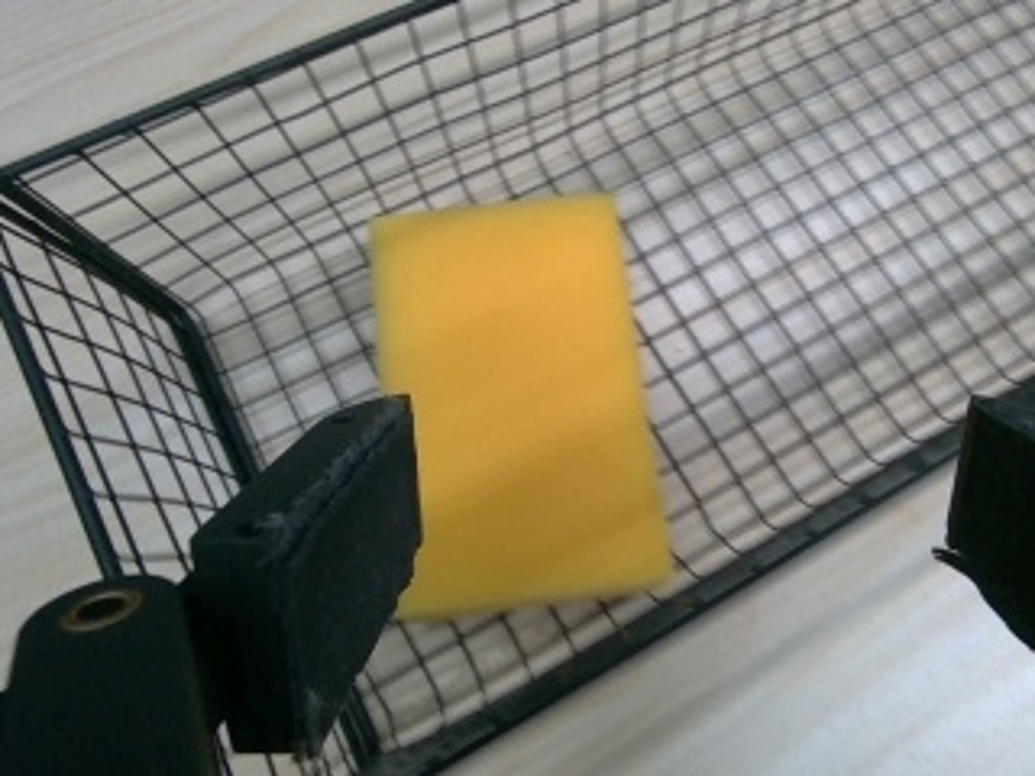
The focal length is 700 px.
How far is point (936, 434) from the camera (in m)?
0.217
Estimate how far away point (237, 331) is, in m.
0.215
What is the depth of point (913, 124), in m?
0.246
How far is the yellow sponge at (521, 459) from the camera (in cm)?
18.5
